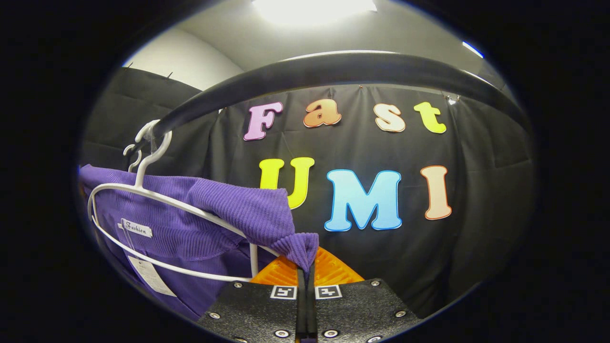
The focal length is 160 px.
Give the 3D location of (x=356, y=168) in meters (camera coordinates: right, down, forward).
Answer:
(0.275, -0.042, 0.785)

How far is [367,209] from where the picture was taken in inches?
26.76

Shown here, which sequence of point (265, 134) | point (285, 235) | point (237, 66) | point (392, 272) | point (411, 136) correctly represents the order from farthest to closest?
point (237, 66) > point (265, 134) > point (411, 136) > point (392, 272) > point (285, 235)

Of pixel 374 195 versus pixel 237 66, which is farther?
pixel 237 66

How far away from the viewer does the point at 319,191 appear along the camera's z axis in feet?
2.648

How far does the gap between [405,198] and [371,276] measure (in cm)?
48.1

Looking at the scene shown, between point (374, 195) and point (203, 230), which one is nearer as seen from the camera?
point (203, 230)

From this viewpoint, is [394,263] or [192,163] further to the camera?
[192,163]

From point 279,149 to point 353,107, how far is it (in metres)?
0.601

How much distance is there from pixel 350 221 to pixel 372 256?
24.1cm

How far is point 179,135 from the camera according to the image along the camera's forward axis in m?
0.855

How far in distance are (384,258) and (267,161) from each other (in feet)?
3.094

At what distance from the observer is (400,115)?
795mm

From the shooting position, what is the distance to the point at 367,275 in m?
0.552

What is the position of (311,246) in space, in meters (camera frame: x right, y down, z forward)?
(0.006, 0.071, 0.121)

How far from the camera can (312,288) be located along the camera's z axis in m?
0.072

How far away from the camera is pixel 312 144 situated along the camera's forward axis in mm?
937

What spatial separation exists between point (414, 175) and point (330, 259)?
0.802 metres

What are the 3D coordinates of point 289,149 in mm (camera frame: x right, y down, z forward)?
(-104, -187, 971)

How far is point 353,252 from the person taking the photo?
2.013 ft

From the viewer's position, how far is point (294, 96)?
3.350 feet

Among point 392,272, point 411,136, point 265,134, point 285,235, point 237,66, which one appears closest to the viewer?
point 285,235

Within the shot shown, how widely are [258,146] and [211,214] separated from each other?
95.3 centimetres
